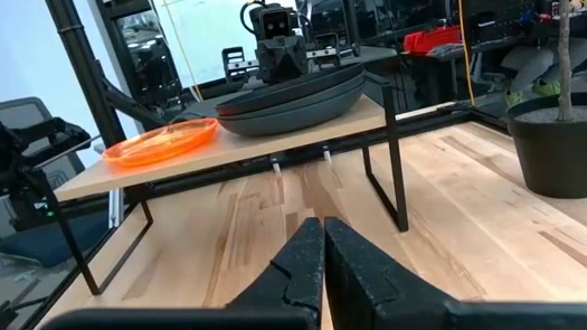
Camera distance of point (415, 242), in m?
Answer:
I'd say 0.415 meters.
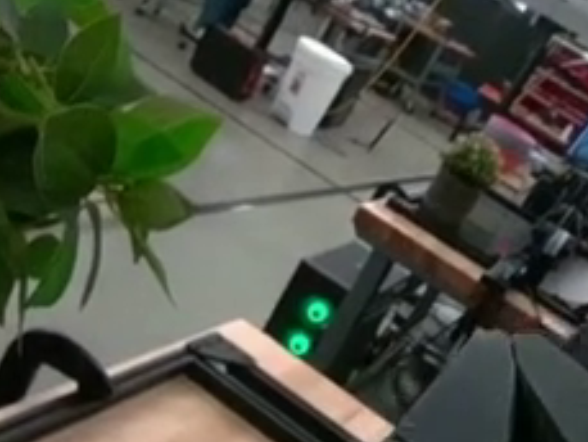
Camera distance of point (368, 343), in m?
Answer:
I'd say 2.098 meters.
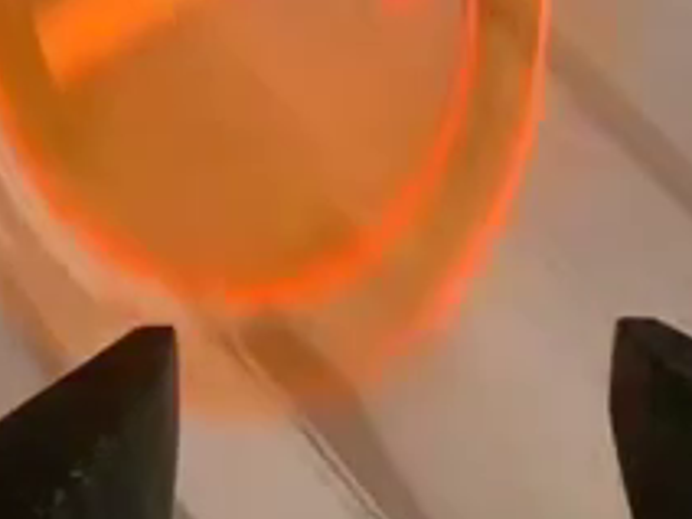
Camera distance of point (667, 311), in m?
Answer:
I'd say 0.159 meters.
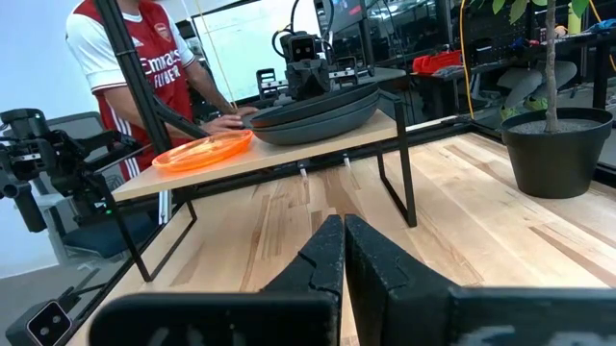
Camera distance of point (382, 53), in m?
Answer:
I'd say 3.428 meters.
